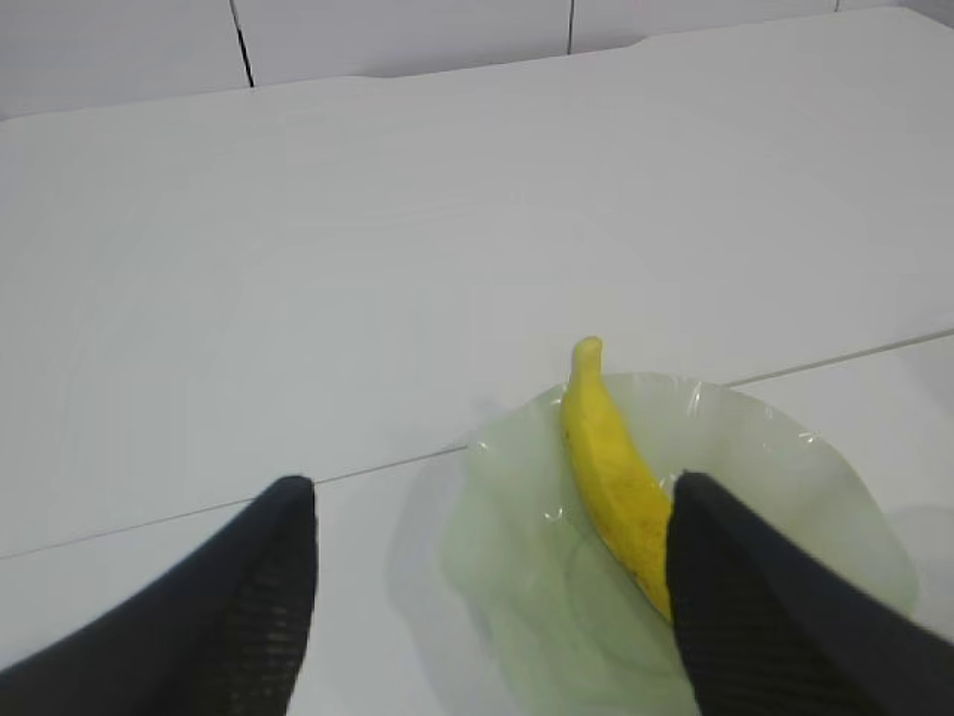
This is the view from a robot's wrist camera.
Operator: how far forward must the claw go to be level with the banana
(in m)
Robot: 0.240 m
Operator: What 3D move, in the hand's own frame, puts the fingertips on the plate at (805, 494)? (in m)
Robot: right 0.170 m, down 0.148 m, forward 0.236 m
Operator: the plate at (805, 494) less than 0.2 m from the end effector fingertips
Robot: nope
